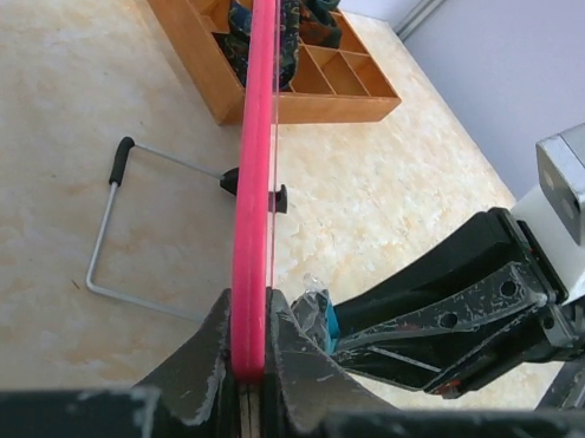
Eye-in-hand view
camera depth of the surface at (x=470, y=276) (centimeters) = 27.5
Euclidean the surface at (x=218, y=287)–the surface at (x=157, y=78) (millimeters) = 236
